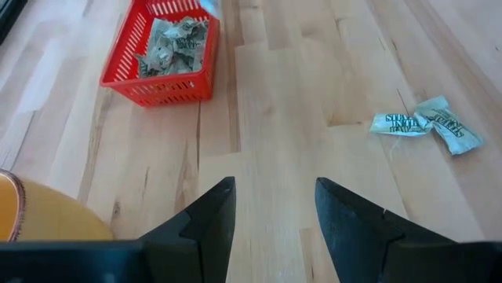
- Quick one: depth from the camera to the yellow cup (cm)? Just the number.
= 14.6
